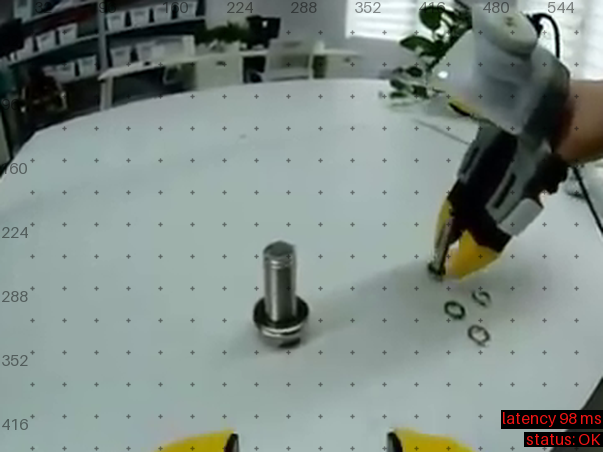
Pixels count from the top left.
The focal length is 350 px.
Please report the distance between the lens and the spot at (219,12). 4407mm.
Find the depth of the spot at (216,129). 639mm.
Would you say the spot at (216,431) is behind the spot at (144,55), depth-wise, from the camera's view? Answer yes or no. No.
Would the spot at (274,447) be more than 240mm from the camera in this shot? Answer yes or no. No.
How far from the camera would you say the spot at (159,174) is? 460mm.
